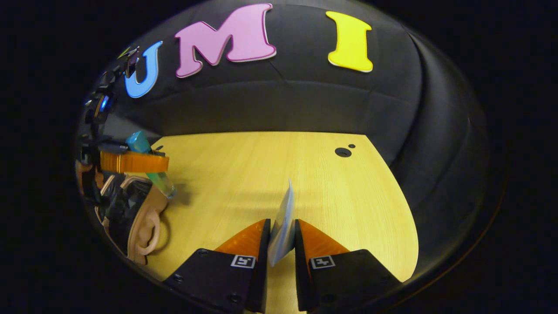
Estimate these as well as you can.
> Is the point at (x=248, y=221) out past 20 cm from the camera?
Yep
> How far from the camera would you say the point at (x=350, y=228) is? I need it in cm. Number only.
22.6
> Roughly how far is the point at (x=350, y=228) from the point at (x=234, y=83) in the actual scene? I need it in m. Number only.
0.560
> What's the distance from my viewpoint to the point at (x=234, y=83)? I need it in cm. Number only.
38.4
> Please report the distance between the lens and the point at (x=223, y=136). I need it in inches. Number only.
21.5
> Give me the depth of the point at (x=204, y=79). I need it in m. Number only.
0.359
